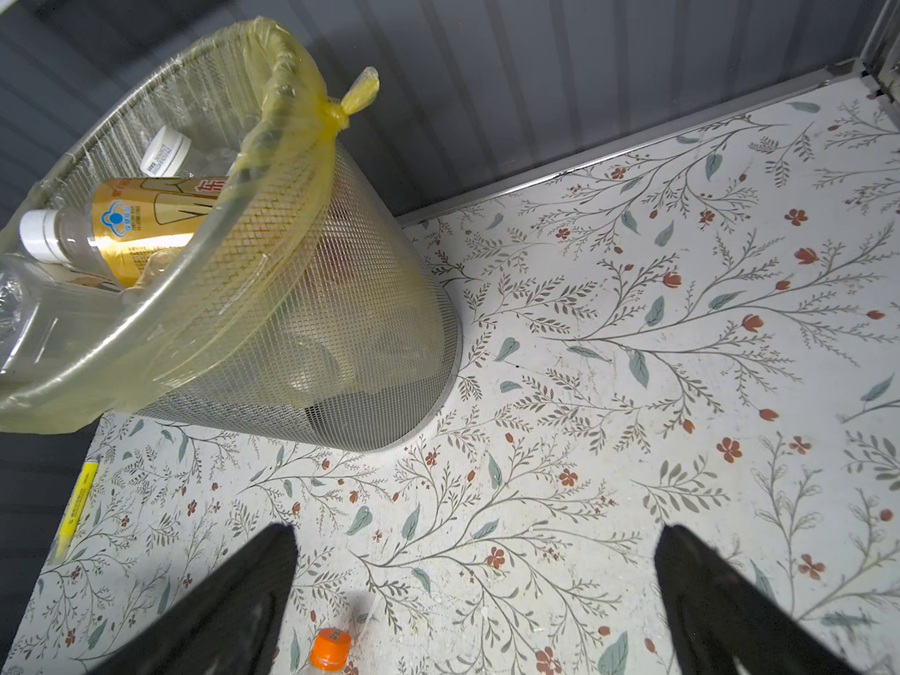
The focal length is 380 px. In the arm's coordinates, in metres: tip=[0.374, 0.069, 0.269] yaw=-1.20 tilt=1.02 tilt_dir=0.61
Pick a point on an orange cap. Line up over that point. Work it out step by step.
Orange cap: at (333, 643)
Where the gripper would land: (596, 556)
Gap right in the picture: about -0.218 m
Gap up in the picture: about -0.060 m
Picture right, in the arm's axes = (cos(yaw), sin(yaw)) = (cos(-1.20), sin(-1.20)) = (0.362, -0.932)
Picture up, in the arm's axes = (-sin(yaw), cos(yaw)) = (0.932, 0.362)
Move = gap right * picture right + gap up * picture up = -0.218 * (0.362, -0.932) + (-0.060) * (0.932, 0.362) = (-0.135, 0.181) m
Goal = tip + move = (0.374, 0.069) + (-0.135, 0.181) = (0.239, 0.250) m
Length of the move = sqrt((-0.135)^2 + 0.181^2) = 0.226 m
Lined up already (within 0.02 m)? 0.226 >= 0.02, so no
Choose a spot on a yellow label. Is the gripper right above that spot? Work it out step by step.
Yellow label: at (149, 214)
Where the gripper would land: (596, 556)
Gap right in the picture: about -0.197 m
Gap up in the picture: about 0.157 m
Picture right, in the arm's axes = (cos(yaw), sin(yaw)) = (cos(-1.20), sin(-1.20)) = (0.362, -0.932)
Picture up, in the arm's axes = (-sin(yaw), cos(yaw)) = (0.932, 0.362)
Move = gap right * picture right + gap up * picture up = -0.197 * (0.362, -0.932) + 0.157 * (0.932, 0.362) = (0.075, 0.240) m
Goal = tip + move = (0.374, 0.069) + (0.075, 0.240) = (0.449, 0.309) m
Length of the move = sqrt(0.075^2 + 0.240^2) = 0.251 m
Lined up (within 0.02 m)? 0.251 >= 0.02, so no
